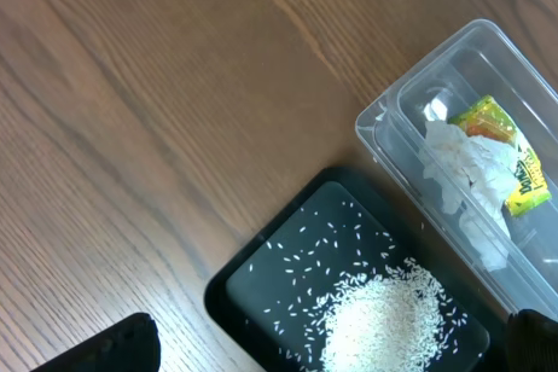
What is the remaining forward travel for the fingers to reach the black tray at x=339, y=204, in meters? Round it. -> about 0.29 meters
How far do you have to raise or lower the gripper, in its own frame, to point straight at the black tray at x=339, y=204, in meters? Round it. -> down 0.12 meters
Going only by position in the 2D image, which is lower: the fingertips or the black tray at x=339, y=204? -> the fingertips
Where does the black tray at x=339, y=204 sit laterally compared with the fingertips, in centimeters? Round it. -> right 1 centimeter
